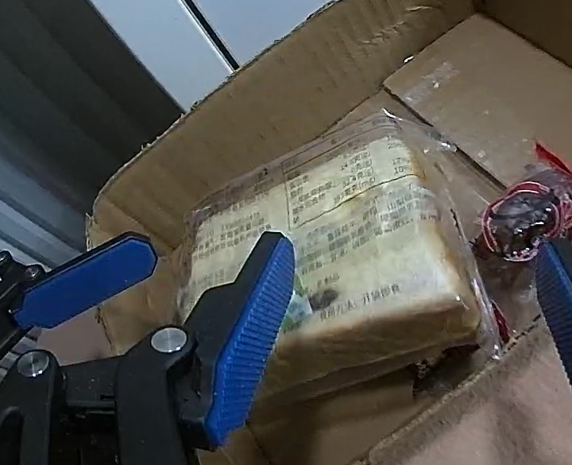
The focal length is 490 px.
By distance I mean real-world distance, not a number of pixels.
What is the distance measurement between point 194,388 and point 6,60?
0.358 meters

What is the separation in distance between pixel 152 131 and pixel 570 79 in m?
0.356

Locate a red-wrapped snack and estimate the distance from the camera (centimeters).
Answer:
(535, 215), 16.0 centimeters

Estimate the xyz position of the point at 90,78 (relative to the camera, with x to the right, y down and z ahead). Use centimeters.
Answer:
(-17.1, -11.7, 37.6)

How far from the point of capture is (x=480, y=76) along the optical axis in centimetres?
23.3

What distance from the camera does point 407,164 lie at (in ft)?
0.514

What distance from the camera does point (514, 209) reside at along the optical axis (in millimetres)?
165

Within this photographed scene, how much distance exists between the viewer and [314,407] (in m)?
0.208

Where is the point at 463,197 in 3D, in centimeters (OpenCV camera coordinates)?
(8.1, -1.5, 21.5)

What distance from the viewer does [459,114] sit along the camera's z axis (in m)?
0.230

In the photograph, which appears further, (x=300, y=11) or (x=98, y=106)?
(x=98, y=106)

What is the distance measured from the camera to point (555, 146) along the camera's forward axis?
20.0 cm

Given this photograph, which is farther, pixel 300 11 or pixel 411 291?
pixel 300 11

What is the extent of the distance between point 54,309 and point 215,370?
0.362 ft

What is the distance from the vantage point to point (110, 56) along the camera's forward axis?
0.370 meters

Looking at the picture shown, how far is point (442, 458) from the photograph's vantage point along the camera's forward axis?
178 mm

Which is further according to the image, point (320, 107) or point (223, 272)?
point (320, 107)

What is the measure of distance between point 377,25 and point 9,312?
221 mm
